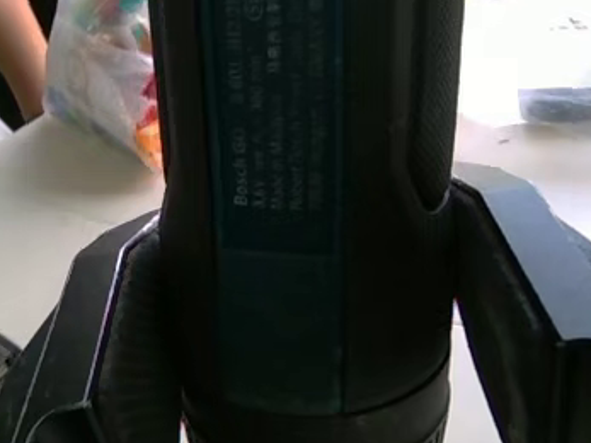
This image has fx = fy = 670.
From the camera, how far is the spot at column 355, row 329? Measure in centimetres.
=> 7.7
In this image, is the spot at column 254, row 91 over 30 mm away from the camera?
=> Yes.
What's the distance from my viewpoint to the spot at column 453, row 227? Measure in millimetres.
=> 80
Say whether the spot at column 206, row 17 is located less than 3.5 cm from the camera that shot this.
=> No.
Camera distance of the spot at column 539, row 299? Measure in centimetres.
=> 6.4
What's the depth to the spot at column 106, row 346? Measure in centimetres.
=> 6.5
